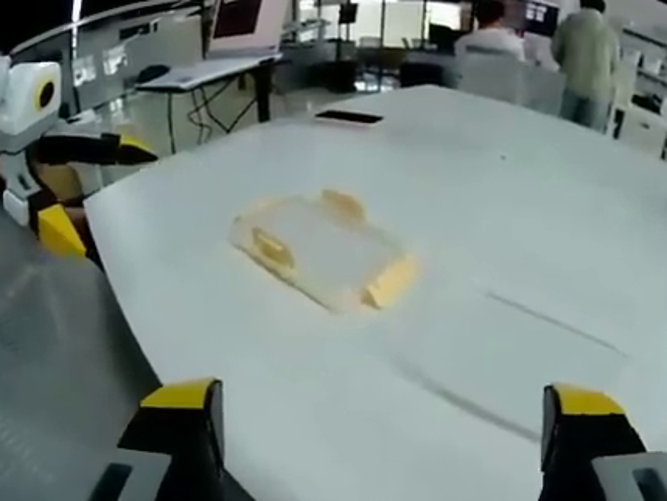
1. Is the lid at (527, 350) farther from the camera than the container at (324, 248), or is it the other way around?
the container
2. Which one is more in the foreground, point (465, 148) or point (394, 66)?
point (465, 148)
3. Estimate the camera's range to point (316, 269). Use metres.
0.298 m
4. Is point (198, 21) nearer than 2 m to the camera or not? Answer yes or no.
no
